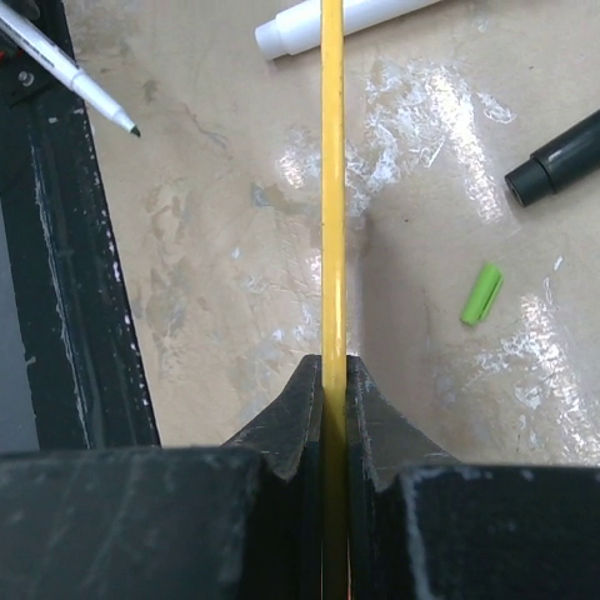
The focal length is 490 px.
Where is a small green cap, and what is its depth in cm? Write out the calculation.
Position in the image: (489, 280)
Endpoints: (470, 324), (496, 266)
Size in the image = √((496 − 470)² + (324 − 266)²) = 64 px
Actual size ≈ 4.1 cm
Depth = focal length × actual size / size in the image = 490 × 4.1 / 64 = 31.4 cm
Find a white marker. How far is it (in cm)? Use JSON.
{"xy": [18, 28], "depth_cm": 19.4}
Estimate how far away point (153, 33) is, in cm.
44.8
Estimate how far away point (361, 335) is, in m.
0.351
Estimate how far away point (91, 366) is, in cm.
41.4
